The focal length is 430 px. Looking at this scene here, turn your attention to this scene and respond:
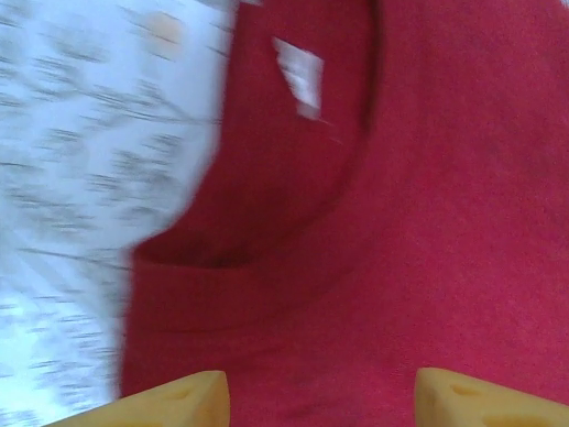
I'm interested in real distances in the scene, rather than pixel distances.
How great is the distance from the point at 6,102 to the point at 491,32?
194 millimetres

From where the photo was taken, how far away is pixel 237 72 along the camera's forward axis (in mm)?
176

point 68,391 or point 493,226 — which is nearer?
point 68,391

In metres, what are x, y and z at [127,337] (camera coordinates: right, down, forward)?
(-0.059, 0.047, 0.163)

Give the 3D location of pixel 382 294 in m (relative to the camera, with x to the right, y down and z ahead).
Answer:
(0.041, 0.034, 0.177)

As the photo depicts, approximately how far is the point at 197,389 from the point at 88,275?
100 mm

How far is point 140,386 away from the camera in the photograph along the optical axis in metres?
0.161

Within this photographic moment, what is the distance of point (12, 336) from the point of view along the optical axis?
15.7 centimetres

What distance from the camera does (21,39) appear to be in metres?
0.164

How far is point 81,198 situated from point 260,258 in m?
0.070

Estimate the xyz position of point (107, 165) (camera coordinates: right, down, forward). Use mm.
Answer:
(-66, -18, 166)

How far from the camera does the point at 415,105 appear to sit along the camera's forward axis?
0.585 feet

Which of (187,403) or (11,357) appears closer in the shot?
(187,403)

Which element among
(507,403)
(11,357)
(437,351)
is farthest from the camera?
(437,351)

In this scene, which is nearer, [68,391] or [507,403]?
[507,403]

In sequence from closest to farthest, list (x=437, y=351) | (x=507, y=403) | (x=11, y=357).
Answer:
(x=507, y=403) < (x=11, y=357) < (x=437, y=351)

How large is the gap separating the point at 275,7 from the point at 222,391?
0.152 metres

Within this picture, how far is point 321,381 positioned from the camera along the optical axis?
0.172m

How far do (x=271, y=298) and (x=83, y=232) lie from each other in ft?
0.244

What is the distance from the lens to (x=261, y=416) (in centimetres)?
16.8

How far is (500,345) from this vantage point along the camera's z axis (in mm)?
184

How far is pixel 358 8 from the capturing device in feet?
0.595

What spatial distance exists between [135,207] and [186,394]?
10.2cm
